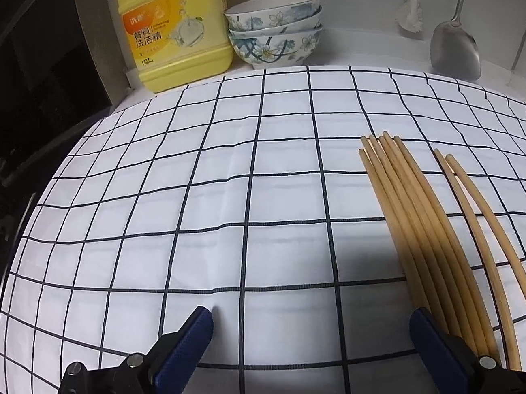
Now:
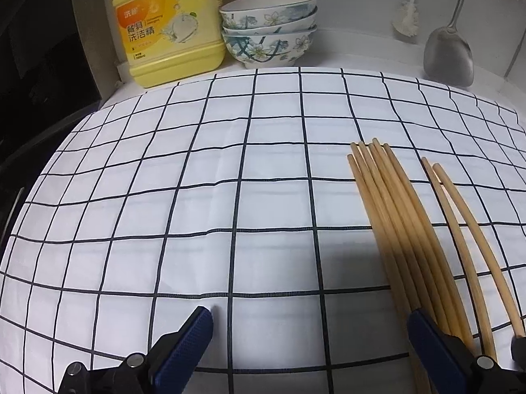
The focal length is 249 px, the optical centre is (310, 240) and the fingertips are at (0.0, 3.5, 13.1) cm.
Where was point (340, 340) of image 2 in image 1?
[356, 333]
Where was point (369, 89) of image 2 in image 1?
[378, 85]
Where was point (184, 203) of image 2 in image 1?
[195, 199]
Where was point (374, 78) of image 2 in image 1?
[382, 74]
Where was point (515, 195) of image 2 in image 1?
out of view
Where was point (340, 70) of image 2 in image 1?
[348, 67]
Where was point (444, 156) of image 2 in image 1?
[456, 147]
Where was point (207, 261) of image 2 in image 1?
[219, 255]
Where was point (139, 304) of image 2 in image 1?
[150, 300]
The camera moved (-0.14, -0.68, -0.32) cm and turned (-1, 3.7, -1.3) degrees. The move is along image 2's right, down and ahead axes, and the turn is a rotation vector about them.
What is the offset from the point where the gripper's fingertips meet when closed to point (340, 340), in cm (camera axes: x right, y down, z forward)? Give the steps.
In image 1: (356, 333)
Lens distortion: too large to triangulate
Estimated depth ≈ 11.5 cm
Right of the camera ≈ 1.4 cm
Down from the camera ≈ 4.9 cm
From the fingertips = (right, down, depth) − fingertips = (1.4, 4.9, 11.5) − (0.0, 3.5, 13.1) = (1.4, 1.4, -1.6) cm
Between the fingers? yes
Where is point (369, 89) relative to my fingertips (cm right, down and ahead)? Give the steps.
In image 1: (378, 85)
Lens distortion: too large to triangulate
Estimated depth ≈ 22.4 cm
Right of the camera ≈ 6.2 cm
Down from the camera ≈ -16.0 cm
From the fingertips = (right, down, depth) − fingertips = (6.2, -16.0, 22.4) − (0.0, 3.5, 13.1) = (6.2, -19.5, 9.3) cm
Between the fingers? no
